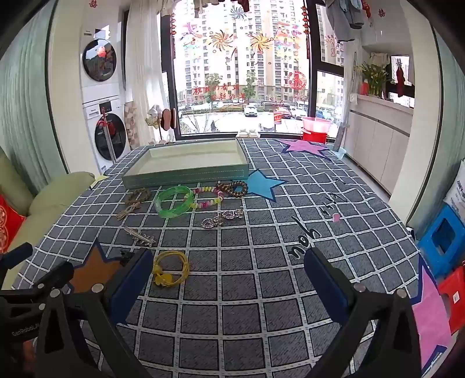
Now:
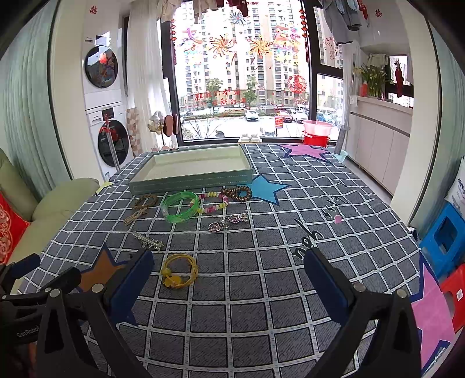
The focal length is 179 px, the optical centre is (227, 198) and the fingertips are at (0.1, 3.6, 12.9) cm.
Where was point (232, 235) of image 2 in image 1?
[227, 231]
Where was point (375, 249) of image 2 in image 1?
[373, 249]
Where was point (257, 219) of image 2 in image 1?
[253, 216]
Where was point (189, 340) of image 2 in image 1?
[179, 341]
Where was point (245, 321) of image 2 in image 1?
[238, 323]
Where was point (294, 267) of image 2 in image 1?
[290, 266]
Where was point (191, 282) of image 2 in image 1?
[182, 281]
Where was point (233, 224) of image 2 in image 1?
[227, 220]
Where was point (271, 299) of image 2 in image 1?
[265, 300]
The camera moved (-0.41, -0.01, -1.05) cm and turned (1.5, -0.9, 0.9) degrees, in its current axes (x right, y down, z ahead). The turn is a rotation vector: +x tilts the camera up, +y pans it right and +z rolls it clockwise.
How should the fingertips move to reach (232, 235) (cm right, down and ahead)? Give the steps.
Same point in image 1: (227, 231)
Lens distortion: small
Corrected for the turn = (227, 231) rotated by (-1.5, 0.9, -0.9) degrees = (230, 236)
Parallax in x = 230 - 232 = -2 px, too small to triangulate
Estimated depth: about 26.5 cm
Right of the camera = (x - centre x) * depth / focal length = (232 - 227) * 26.5 / 179 = 0.7 cm
Down from the camera = (y - centre y) * depth / focal length = (235 - 198) * 26.5 / 179 = 5.5 cm
Offset = (right, down, depth) - fingertips = (0.7, 5.5, 26.5) - (0.1, 3.6, 12.9) = (0.6, 1.9, 13.6) cm
Between the fingers? no
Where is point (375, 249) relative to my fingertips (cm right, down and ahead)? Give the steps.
Same point in image 1: (373, 249)
Lens distortion: too large to triangulate
Estimated depth: about 20.0 cm
Right of the camera: about 23.0 cm
Down from the camera: about 7.9 cm
Offset = (right, down, depth) - fingertips = (23.0, 7.9, 20.0) - (0.1, 3.6, 12.9) = (22.9, 4.3, 7.1) cm
Between the fingers? no
